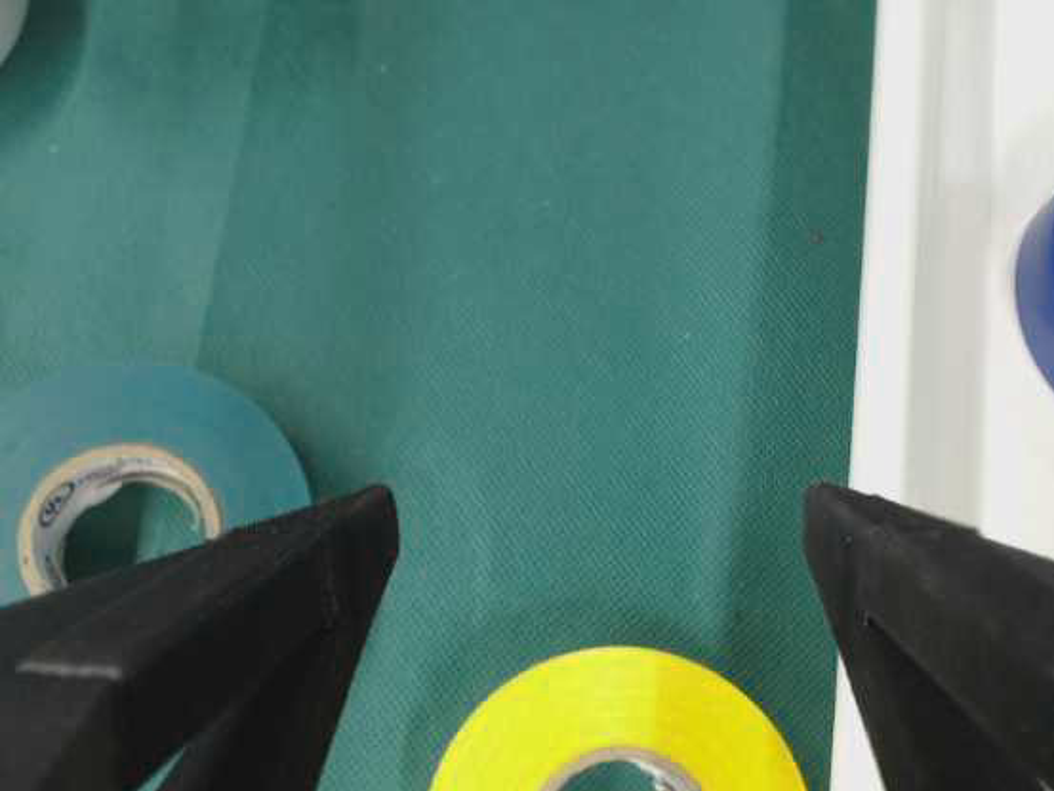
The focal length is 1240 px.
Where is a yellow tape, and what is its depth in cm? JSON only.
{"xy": [641, 706], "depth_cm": 23.4}
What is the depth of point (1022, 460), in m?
0.27
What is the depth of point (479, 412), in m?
0.26
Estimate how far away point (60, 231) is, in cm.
26.2
